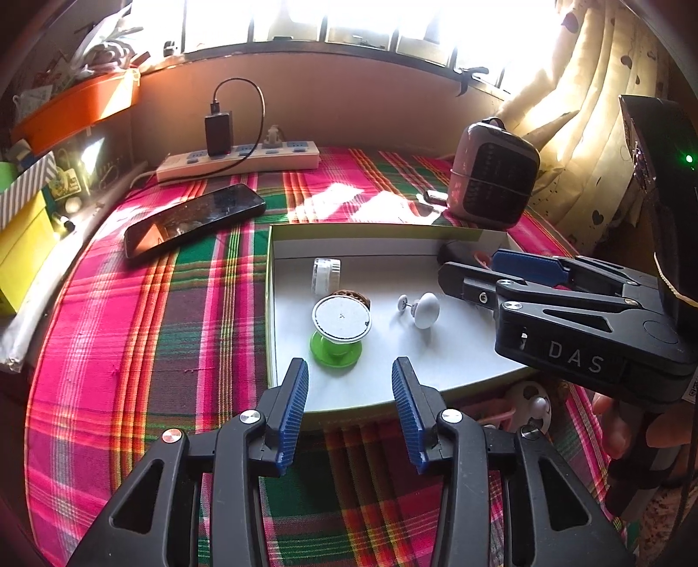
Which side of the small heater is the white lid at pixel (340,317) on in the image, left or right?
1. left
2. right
1
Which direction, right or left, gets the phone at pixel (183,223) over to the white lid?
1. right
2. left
1
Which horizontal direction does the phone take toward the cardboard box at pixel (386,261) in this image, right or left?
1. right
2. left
1
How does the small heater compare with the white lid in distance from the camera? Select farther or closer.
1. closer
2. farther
2
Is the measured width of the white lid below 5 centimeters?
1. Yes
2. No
1
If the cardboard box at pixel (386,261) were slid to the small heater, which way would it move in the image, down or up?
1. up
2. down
1
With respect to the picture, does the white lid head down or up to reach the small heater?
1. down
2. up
2
